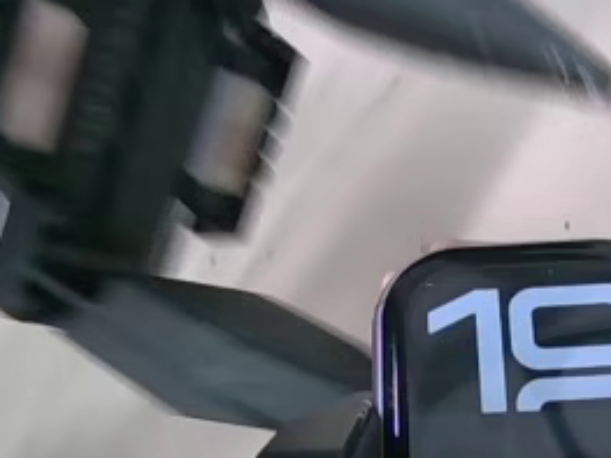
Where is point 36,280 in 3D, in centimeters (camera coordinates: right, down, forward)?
(-3.9, 0.8, 14.4)

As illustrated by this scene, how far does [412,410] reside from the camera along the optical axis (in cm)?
9.7

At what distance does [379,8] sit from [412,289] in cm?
5.3

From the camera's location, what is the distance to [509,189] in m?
0.267

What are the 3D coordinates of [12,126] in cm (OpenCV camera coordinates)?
(-4.2, -1.4, 14.2)

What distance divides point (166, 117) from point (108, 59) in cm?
1.3

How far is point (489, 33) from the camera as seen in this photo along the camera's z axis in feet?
0.427

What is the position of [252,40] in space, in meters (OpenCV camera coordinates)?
(-0.008, -0.031, 0.162)

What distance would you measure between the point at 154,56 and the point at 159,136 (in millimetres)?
12

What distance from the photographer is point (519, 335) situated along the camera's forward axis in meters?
0.098

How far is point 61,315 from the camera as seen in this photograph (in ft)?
0.479

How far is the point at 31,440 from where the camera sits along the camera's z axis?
1.212ft

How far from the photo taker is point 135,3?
14.5 centimetres

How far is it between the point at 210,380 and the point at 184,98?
46mm

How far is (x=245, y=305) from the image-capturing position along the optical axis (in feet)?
0.504

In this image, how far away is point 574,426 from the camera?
9.1 cm

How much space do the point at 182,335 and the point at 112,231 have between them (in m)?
0.021
